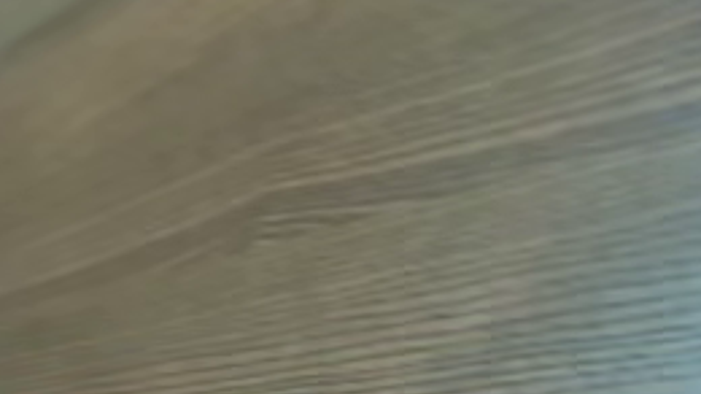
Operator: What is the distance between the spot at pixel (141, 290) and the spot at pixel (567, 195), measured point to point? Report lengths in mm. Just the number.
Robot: 209
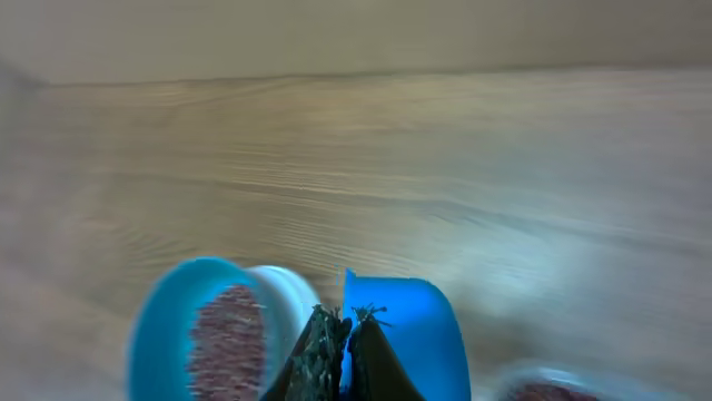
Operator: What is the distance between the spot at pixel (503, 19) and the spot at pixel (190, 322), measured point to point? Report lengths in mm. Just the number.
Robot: 437
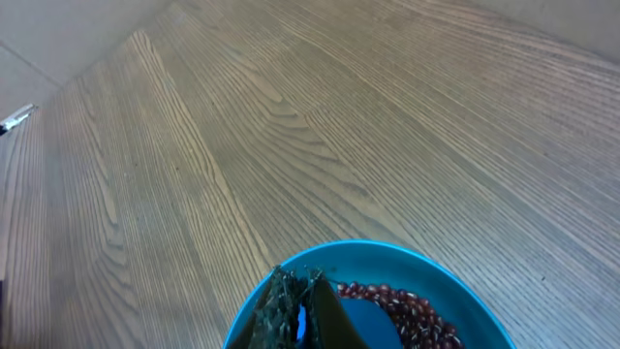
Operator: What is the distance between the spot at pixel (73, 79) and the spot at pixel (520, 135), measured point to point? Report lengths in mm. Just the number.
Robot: 849
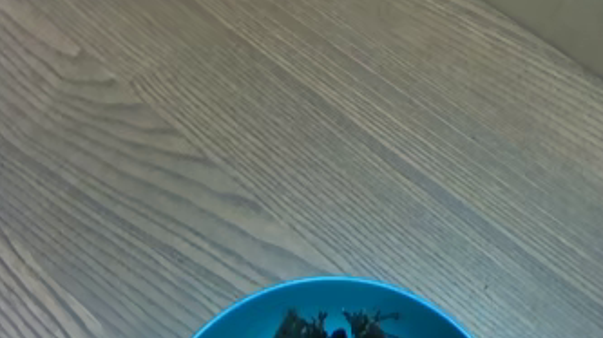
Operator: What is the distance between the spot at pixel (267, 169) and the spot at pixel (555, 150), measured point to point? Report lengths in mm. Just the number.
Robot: 208
